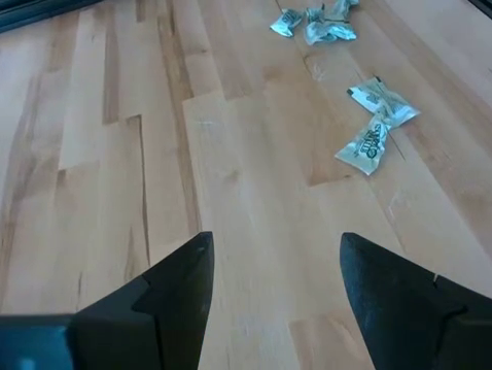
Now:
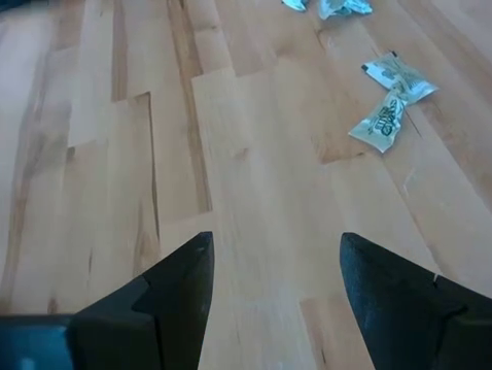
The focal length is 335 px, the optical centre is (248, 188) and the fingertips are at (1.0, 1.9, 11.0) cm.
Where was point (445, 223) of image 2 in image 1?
[429, 243]
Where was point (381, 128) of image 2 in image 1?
[366, 151]
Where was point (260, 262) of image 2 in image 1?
[250, 284]
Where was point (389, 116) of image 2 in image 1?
[374, 140]
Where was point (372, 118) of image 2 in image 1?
[357, 141]
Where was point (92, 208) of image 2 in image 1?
[82, 231]
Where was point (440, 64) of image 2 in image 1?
[421, 89]
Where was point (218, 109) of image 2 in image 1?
[209, 132]
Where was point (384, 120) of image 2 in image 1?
[369, 143]
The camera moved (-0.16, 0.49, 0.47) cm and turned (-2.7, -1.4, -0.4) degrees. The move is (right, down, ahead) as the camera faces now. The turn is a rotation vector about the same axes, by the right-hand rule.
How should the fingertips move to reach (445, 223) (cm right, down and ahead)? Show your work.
Match in image 1: (429, 243)
Lens distortion: small
Without the rotation = (429, 243) rotated by (2.7, 1.4, 0.4) degrees = (438, 229)
Shift in x = 438 - 445 = -7 px, too small to triangulate
Estimated depth: about 21.3 cm
Right of the camera: about 12.7 cm
Down from the camera: about 2.2 cm
Offset = (right, down, depth) - fingertips = (12.7, 2.2, 21.3) - (1.0, 1.9, 11.0) = (11.7, 0.3, 10.3) cm
Is that point where the fingertips would close? no
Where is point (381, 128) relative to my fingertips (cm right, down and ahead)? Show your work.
Match in image 1: (366, 151)
Lens distortion: small
Without the rotation = (366, 151) rotated by (2.7, 1.4, 0.4) degrees = (376, 135)
Shift in y = 135 - 128 = 7 px, too small to triangulate
Estimated depth: about 25.2 cm
Right of the camera = (x - centre x) * depth / focal length = (381 - 248) * 25.2 / 335 = 10.0 cm
Down from the camera = (y - centre y) * depth / focal length = (128 - 188) * 25.2 / 335 = -4.5 cm
Offset = (right, down, depth) - fingertips = (10.0, -4.5, 25.2) - (1.0, 1.9, 11.0) = (9.0, -6.4, 14.2) cm
Is that point where the fingertips would close? no
